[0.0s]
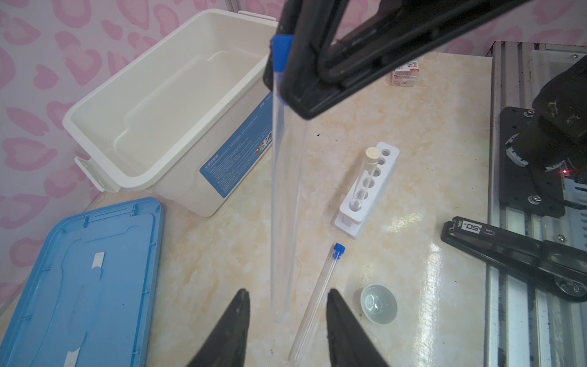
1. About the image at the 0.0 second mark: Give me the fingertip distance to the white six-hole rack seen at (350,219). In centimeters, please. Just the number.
22.8
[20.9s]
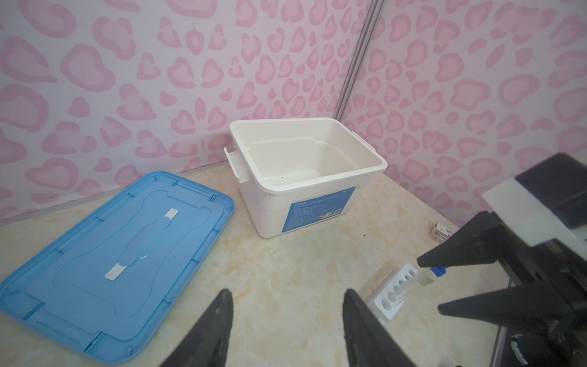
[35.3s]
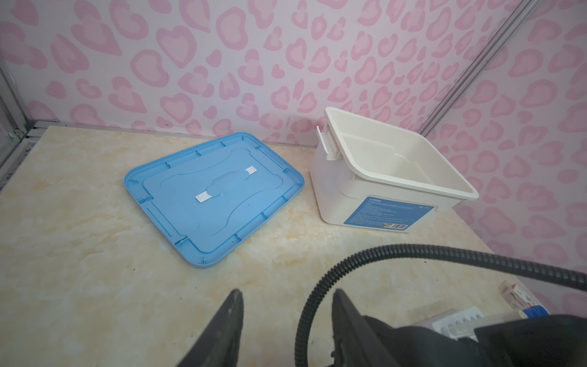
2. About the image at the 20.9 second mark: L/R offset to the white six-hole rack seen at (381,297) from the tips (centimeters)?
right: 18.1
